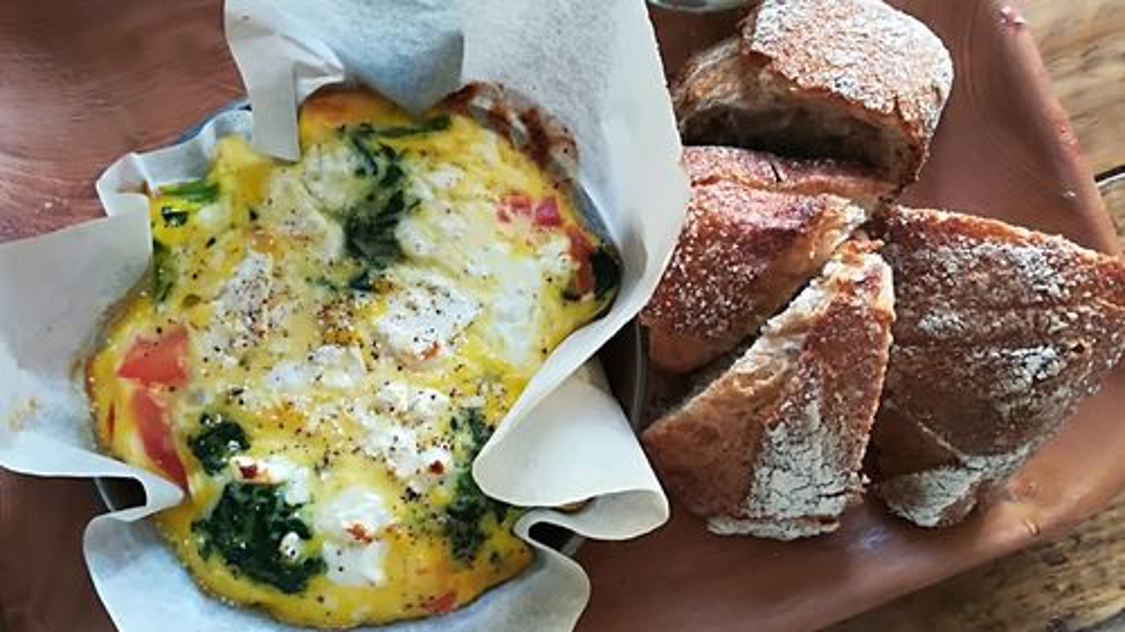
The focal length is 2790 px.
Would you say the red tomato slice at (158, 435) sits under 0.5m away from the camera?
no
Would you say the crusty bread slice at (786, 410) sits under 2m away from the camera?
yes
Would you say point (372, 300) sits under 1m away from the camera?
yes
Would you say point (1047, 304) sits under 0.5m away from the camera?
no
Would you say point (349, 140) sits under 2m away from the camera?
yes
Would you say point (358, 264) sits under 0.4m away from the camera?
no
